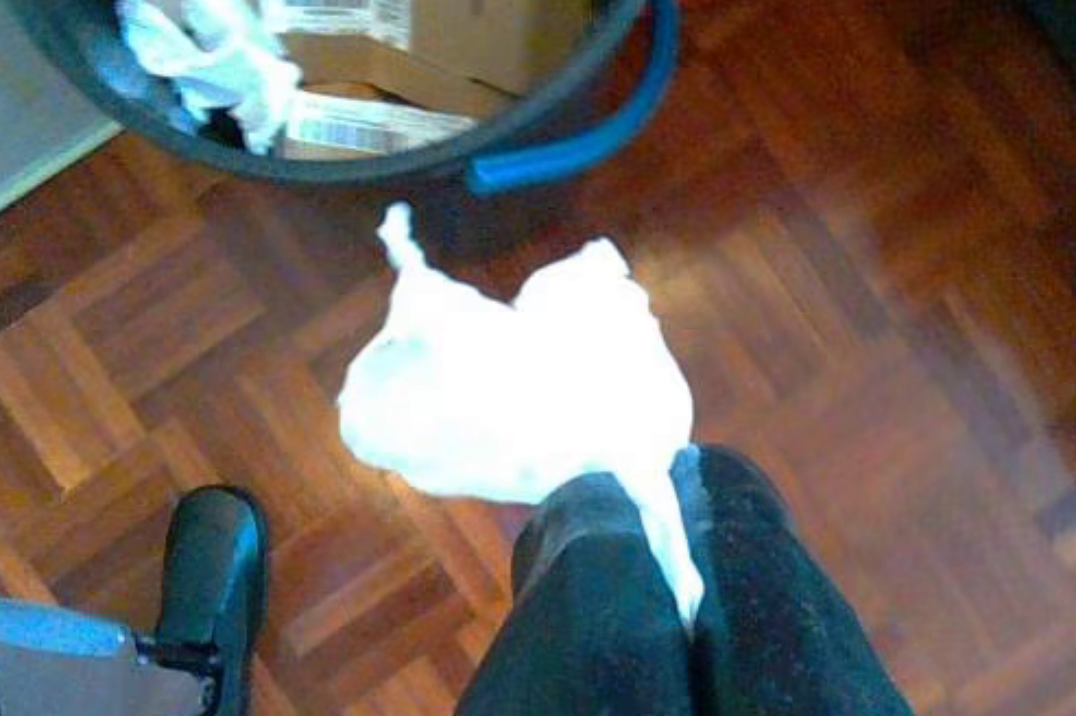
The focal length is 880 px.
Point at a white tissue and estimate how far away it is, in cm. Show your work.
Pixel: (232, 68)
Endpoints: (177, 87), (261, 25)
Size in pixels = sqrt((261 - 177)**2 + (87 - 25)**2) = 104 px
True size ~ 5.3 cm
Distance = focal length * true size / size in pixels = 880 * 5.3 / 104 = 44.8 cm
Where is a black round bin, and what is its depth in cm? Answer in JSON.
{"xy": [474, 180], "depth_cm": 40.1}
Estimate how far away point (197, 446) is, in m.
0.661
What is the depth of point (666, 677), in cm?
5.9
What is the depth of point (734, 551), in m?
0.074
